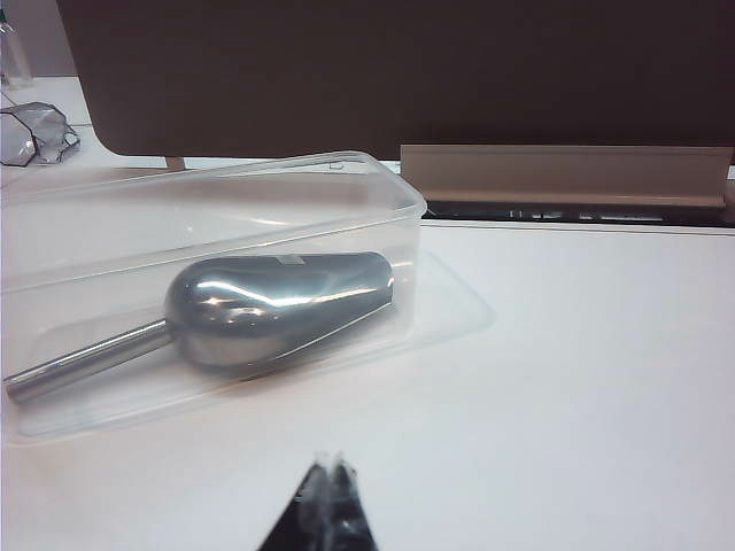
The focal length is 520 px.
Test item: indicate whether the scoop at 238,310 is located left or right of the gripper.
left

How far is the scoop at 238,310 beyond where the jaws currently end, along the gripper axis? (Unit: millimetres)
215 mm

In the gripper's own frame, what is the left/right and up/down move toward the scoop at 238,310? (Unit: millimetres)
left 85 mm, down 118 mm

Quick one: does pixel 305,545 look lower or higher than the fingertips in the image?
lower

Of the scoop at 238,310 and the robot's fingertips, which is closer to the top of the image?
the scoop at 238,310

